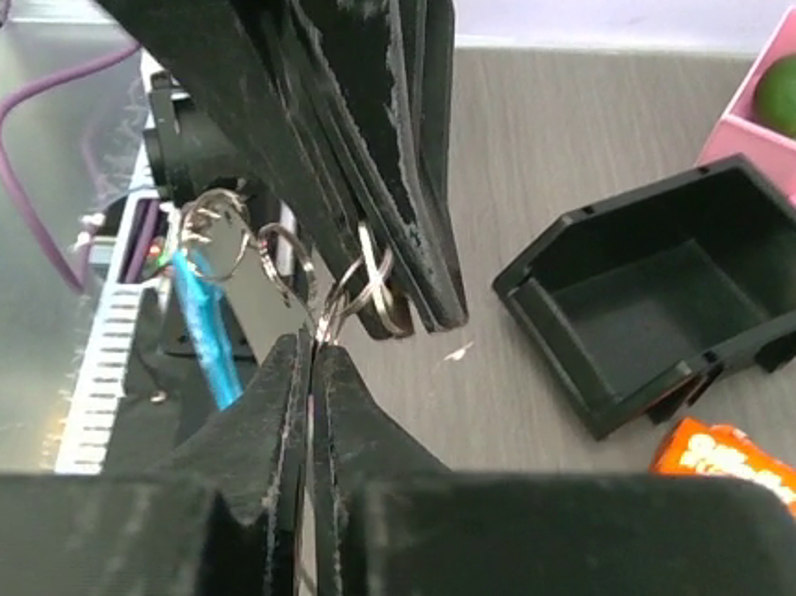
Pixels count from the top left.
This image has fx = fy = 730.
> Compared with the spot now at the image centre, does the black bin at pixel 689,279 slip out of the picture earlier or later when the camera turns right?
later
> Pulling the black bin at pixel 689,279 to centre it in the picture: is the leading edge its left or right side?
left
